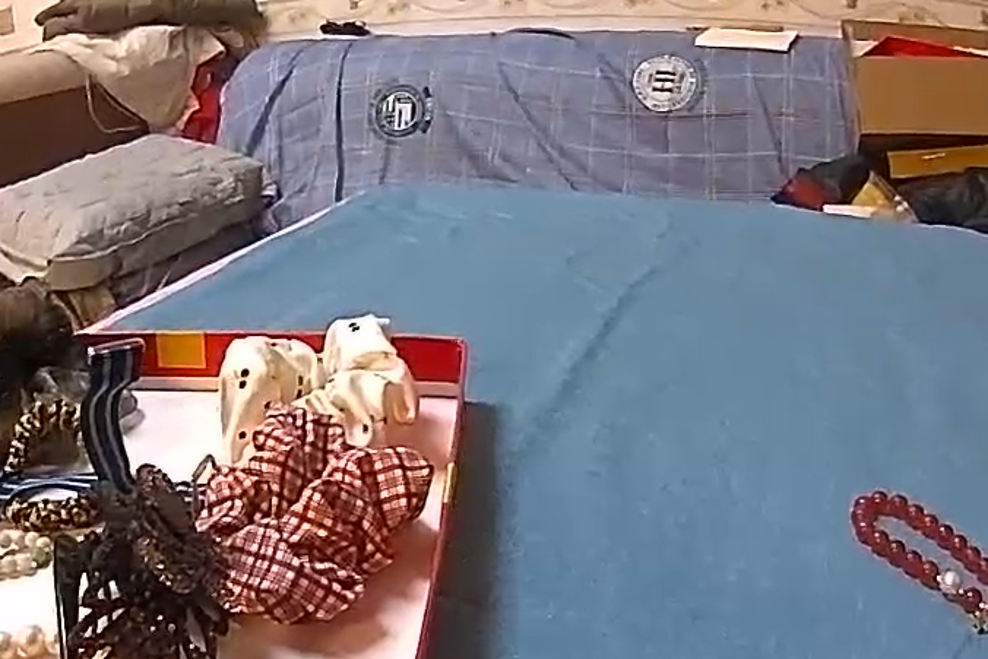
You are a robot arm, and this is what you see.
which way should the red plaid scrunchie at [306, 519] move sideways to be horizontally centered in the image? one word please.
right
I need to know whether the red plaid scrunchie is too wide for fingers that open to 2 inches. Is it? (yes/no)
yes
